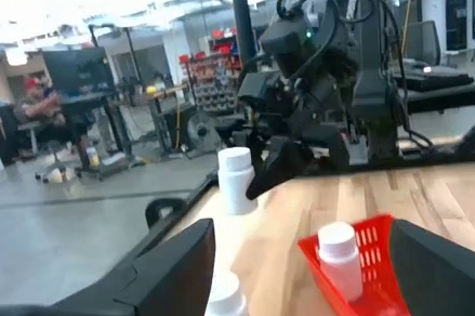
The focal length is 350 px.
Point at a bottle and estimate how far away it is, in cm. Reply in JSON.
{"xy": [339, 252], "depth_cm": 33.3}
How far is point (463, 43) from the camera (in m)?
4.142
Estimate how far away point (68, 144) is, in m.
4.031
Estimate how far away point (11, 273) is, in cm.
230.8
